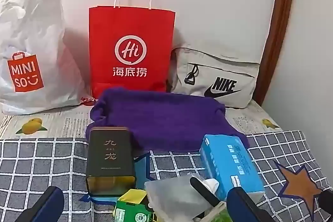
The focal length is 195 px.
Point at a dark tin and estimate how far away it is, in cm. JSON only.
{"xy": [111, 160], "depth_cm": 31.3}
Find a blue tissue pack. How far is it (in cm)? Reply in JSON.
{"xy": [231, 163], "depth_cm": 33.7}
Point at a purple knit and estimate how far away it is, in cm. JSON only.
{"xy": [162, 118], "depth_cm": 52.2}
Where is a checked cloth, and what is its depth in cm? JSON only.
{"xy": [22, 166], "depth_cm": 33.9}
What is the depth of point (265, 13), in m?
0.595
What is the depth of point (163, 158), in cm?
41.0
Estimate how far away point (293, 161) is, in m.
0.441
